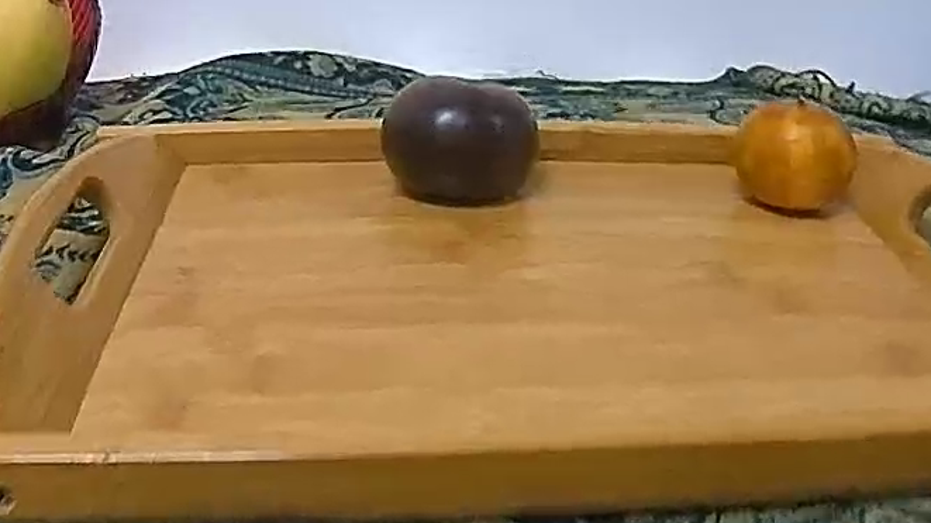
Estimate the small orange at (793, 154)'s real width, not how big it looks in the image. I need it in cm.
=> 5 centimeters
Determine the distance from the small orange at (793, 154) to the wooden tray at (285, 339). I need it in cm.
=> 22 centimeters
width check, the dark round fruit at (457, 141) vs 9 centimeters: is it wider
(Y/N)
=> N
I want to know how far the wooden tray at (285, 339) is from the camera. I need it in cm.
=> 33 centimeters
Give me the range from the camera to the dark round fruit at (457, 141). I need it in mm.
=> 411 millimeters
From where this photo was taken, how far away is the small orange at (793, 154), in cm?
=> 43 centimeters
